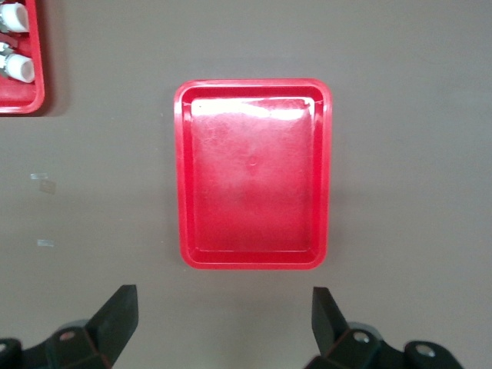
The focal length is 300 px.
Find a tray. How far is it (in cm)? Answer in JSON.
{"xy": [253, 173], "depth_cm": 54.2}
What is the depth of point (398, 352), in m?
0.104
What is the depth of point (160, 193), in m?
0.555
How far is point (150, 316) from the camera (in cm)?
59.5
